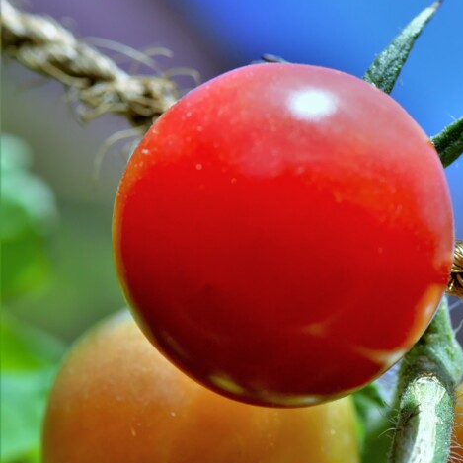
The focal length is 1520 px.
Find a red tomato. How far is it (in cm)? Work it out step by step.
Position in the image: (283, 233)
Opposite edges: (219, 391), (347, 75)
Apparent size = sqrt((347 - 219)^2 + (391 - 75)^2) = 341 px
Real size: about 2.4 cm
Distance from the camera = focal length * real size / apparent size = 1520 * 2.4 / 341 = 10.7 cm
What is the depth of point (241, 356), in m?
0.112
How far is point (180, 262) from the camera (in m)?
0.109
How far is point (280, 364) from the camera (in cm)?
11.2
